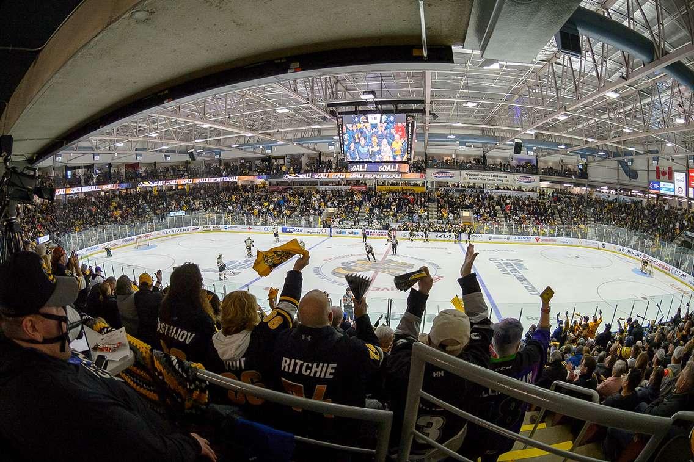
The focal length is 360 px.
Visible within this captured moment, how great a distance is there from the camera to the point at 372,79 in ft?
57.8

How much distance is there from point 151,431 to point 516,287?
16172 millimetres

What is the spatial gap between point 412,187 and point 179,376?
36152mm

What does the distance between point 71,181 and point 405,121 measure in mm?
33339

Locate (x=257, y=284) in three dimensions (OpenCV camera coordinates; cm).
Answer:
(-385, 229, 1543)

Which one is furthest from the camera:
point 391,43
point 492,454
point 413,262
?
point 413,262

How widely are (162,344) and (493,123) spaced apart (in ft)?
97.7

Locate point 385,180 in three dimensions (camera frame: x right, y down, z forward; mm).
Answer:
(4037, -5296, 37938)

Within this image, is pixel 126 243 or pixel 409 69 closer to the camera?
pixel 409 69

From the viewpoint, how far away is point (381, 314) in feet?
32.8

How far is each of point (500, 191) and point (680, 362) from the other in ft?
111

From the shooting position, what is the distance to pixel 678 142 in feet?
79.4

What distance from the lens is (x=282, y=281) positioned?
15367mm

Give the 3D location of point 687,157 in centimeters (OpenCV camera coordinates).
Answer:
(2238, -482, 2358)

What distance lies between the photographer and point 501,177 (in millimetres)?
30656

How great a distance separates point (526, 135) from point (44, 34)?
3450cm

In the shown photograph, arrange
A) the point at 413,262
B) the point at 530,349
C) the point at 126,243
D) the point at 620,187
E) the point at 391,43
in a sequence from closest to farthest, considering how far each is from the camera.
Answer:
the point at 530,349
the point at 391,43
the point at 413,262
the point at 126,243
the point at 620,187

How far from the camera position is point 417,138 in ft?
103

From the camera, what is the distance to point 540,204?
31891mm

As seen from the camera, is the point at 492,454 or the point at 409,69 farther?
the point at 409,69

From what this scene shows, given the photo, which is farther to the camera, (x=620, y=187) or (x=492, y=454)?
(x=620, y=187)

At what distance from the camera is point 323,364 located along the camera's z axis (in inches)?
80.7

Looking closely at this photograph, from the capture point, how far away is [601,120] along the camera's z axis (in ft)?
60.6
